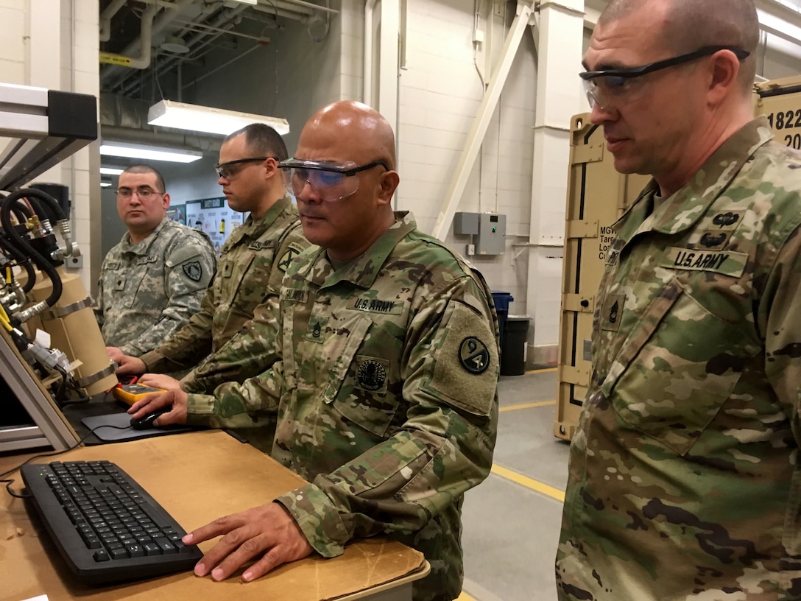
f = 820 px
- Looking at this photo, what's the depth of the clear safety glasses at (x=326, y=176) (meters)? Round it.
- About 1.3 m.
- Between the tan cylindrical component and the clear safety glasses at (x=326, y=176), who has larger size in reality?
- The tan cylindrical component.
